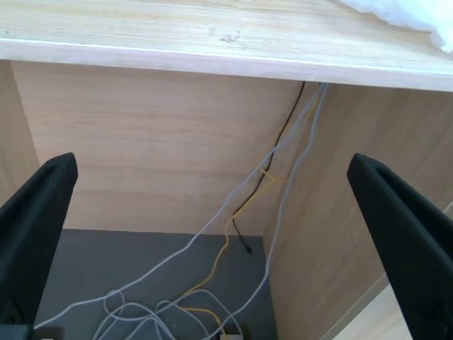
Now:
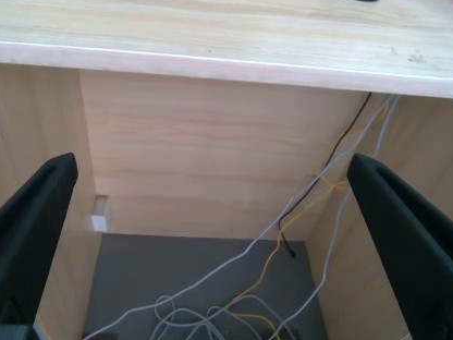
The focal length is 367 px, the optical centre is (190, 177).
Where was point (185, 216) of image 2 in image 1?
[138, 210]
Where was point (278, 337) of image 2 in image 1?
[223, 330]
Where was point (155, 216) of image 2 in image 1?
[107, 210]
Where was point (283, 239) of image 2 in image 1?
[237, 234]
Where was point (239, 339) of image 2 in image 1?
[185, 333]
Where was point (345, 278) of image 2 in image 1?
[290, 272]
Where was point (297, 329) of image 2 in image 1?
[245, 323]
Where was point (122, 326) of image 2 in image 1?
[67, 319]
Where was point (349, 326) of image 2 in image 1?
[291, 320]
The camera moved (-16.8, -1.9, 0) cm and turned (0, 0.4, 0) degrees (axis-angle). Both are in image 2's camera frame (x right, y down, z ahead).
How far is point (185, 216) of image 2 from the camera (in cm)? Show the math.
Same point in image 1: (138, 210)
Lens distortion: small
Corrected for the turn = (138, 210) rotated by (0, -0.4, 0) degrees = (135, 210)
Shift in x = 135 - 185 = -50 px
Pixels from centre = 135 - 190 = -55 px
Depth = (focal length * move right - pixels from centre * move ahead) / shift = (367 * (-16.8) - (-55) * 0) / (-50) = (-6165.6 - 0) / (-50) = -6165.6 / (-50) = 123.3 cm
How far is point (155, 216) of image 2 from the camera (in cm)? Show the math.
Same point in image 1: (107, 210)
Lens distortion: small
Corrected for the turn = (107, 210) rotated by (0, -0.4, 0) degrees = (104, 210)
Shift in x = 104 - 155 = -51 px
Pixels from centre = 104 - 190 = -86 px
Depth = (focal length * move right - pixels from centre * move ahead) / shift = (367 * (-16.8) - (-86) * 0) / (-51) = (-6165.6 - 0) / (-51) = -6165.6 / (-51) = 120.9 cm
